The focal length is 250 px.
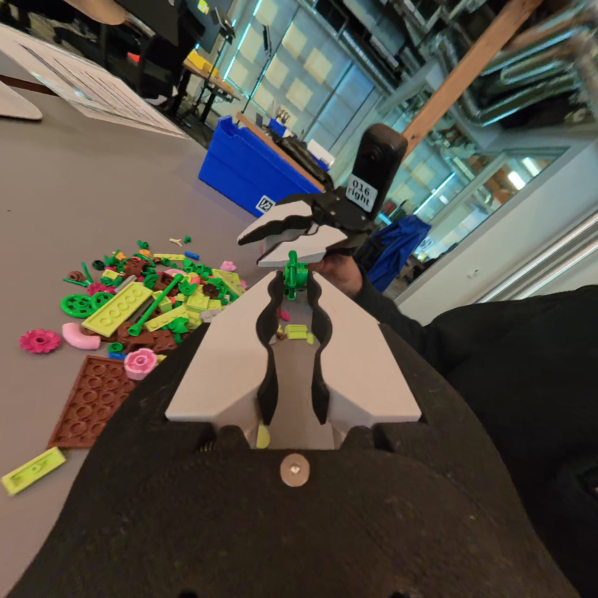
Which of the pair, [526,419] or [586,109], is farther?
[586,109]

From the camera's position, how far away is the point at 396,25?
12.360ft

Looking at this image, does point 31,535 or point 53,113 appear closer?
point 31,535

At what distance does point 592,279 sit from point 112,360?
356.5 centimetres

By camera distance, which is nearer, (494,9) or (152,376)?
(152,376)

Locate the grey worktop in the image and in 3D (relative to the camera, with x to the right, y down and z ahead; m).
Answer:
[97,194], at (-0.203, -0.105, 0.252)

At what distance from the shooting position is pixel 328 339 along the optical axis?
0.096 m

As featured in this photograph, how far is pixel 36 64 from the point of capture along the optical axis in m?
0.366

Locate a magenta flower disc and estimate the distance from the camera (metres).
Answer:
(39, 340), 0.134 metres

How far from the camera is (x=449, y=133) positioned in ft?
16.005

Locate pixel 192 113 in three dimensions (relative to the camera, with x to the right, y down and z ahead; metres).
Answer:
(-1.669, -2.897, 3.925)

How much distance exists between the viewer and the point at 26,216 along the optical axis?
0.184m

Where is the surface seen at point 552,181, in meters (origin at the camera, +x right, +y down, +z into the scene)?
(2.444, -1.136, 2.423)

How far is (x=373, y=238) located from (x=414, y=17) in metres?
3.163

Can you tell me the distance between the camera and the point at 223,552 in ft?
0.132

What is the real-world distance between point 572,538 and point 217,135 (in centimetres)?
60.3

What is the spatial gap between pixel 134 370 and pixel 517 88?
4.395 m

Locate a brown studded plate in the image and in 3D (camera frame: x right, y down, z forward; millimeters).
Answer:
(90, 401), at (-106, 52, 128)

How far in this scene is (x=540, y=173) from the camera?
2538mm

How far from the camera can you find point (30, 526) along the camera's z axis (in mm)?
94
